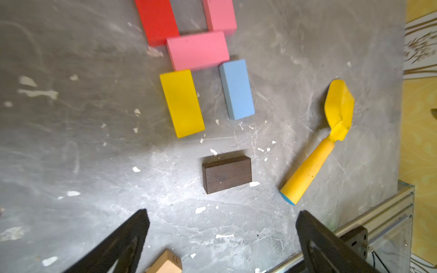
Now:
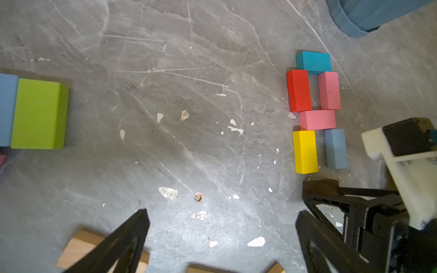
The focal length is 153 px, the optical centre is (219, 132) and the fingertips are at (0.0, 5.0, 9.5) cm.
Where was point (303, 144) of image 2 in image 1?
[170, 93]
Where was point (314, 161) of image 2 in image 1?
[195, 115]
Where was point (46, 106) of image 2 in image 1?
out of view
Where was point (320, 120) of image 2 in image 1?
[201, 50]
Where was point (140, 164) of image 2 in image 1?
out of view
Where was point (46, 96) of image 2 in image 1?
out of view
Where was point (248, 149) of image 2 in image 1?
[76, 121]
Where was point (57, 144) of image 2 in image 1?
out of view
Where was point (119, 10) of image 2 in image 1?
out of view
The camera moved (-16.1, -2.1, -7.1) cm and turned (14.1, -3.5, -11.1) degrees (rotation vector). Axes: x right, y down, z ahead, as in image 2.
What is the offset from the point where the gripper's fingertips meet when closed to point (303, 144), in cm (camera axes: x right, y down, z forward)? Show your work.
In image 1: (170, 93)
Lens distortion: small
With the camera's turn undone = (170, 93) rotated by (-14.1, 3.5, 11.1) degrees = (186, 124)
Shift in x = 186 - 303 = -117 px
Pixels from centre = 186 - 219 = -33 px
Depth = (focal length · move right - pixels from centre · move ahead) / shift = (153 · (-16.1) - (-33) · (-7.1)) / (-117) = (-2463.3 - 234.3) / (-117) = -2697.6 / (-117) = 23.1 cm
Right of the camera = (x - centre x) · depth / focal length = (303 - 219) · 23.1 / 153 = 12.7 cm
Down from the camera = (y - centre y) · depth / focal length = (144 - 132) · 23.1 / 153 = 1.8 cm
Offset = (right, down, depth) - fingertips = (12.7, 1.8, 23.1) - (0.0, 5.0, 9.5) = (12.7, -3.2, 13.6) cm
Between the fingers? no
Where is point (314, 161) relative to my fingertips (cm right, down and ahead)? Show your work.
In image 1: (195, 115)
Lens distortion: small
With the camera's turn undone = (195, 115) rotated by (-14.1, 3.5, 11.1) degrees = (205, 149)
Shift in x = 205 - 314 = -109 px
Pixels from centre = 205 - 219 = -14 px
Depth = (focal length · move right - pixels from centre · move ahead) / shift = (153 · (-16.1) - (-14) · (-7.1)) / (-109) = (-2463.3 - 99.4) / (-109) = -2562.7 / (-109) = 23.5 cm
Right of the camera ≈ 14.5 cm
Down from the camera ≈ 4.2 cm
Offset = (right, down, depth) - fingertips = (14.5, 4.2, 23.5) - (0.0, 5.0, 9.5) = (14.5, -0.8, 14.0) cm
Between the fingers? no
